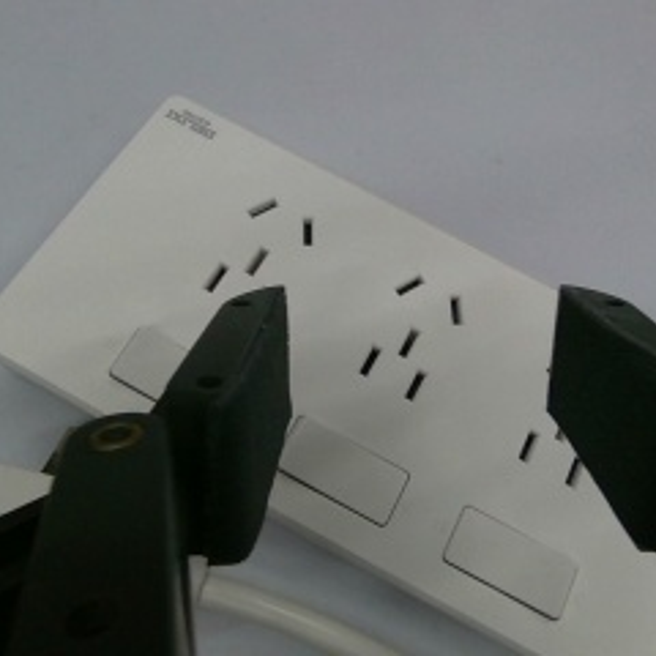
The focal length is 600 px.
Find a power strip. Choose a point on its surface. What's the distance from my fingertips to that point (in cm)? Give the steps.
Where the fingertips would meet: at (433, 367), depth ≈ 11.4 cm
Power strip: at (433, 482), depth ≈ 13.9 cm
Ahead = object depth - fingertip depth = 13.9 - 11.4 = 2.5 cm
Right of the fingertips ≈ 0.2 cm
Down from the fingertips ≈ 2.9 cm
Straight-line distance = √(ahead² + right² + down²) = √(2.5² + 0.2² + 2.9²) = 3.8 cm
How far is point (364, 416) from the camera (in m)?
0.14
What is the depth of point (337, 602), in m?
0.15
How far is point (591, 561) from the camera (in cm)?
13.8
